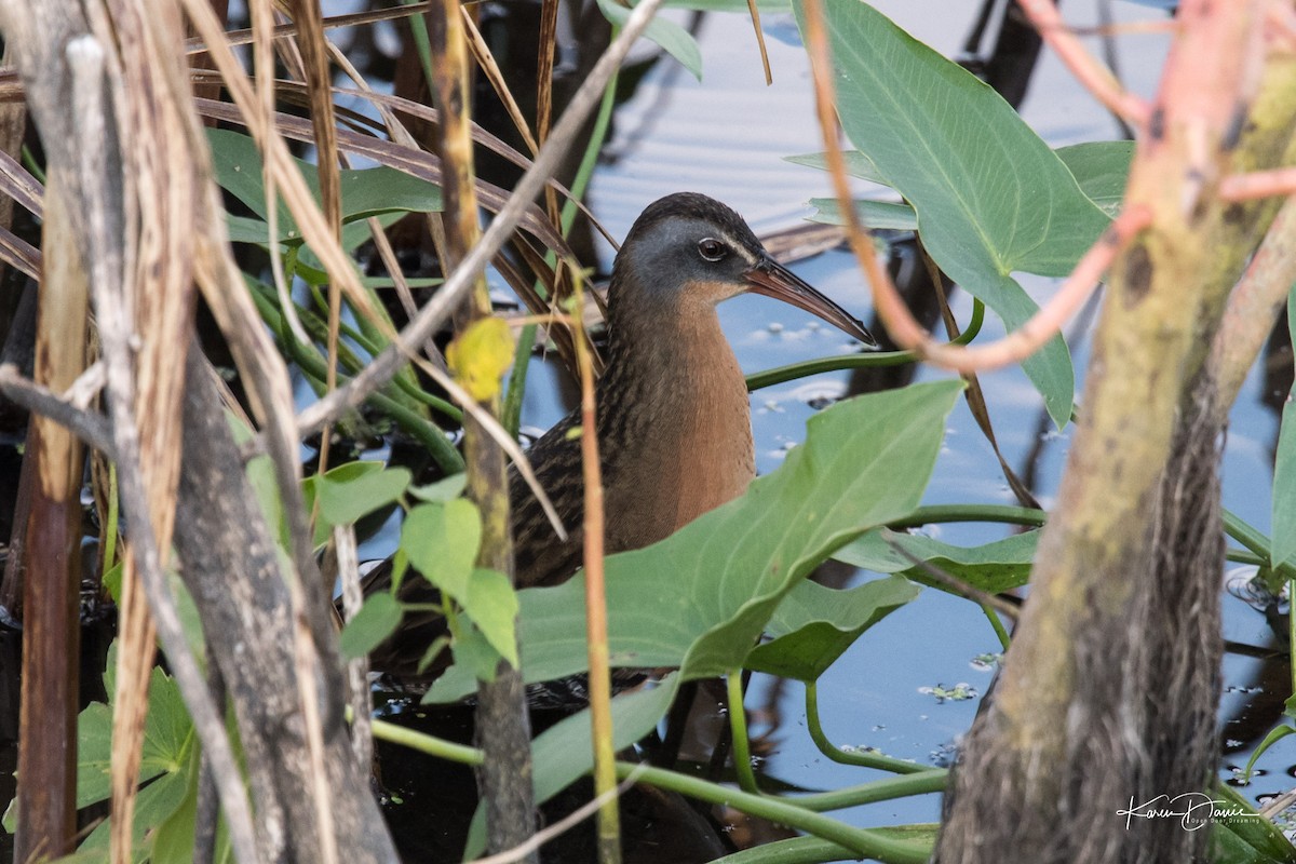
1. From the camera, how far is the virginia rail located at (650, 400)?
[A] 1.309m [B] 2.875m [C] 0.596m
C
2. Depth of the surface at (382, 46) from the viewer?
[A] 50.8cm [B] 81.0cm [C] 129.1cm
B
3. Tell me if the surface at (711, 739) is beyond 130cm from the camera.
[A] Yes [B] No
B
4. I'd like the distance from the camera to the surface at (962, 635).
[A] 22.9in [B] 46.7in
A
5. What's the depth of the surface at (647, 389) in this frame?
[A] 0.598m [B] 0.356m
A
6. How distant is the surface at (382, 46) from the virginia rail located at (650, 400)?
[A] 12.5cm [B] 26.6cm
B
